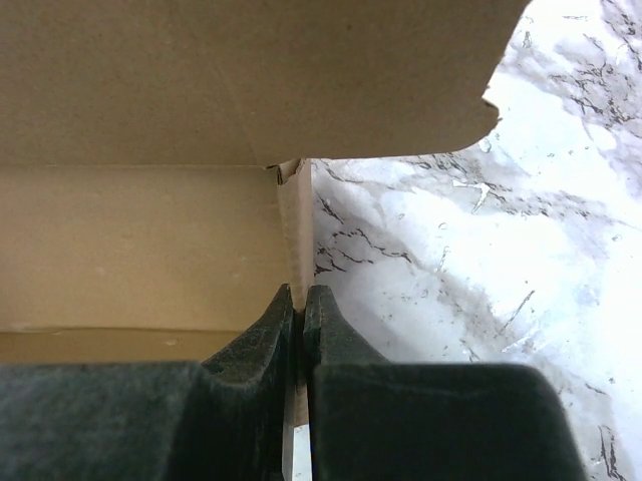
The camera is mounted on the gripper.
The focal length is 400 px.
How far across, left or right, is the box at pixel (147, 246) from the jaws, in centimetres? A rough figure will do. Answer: 7 centimetres left.
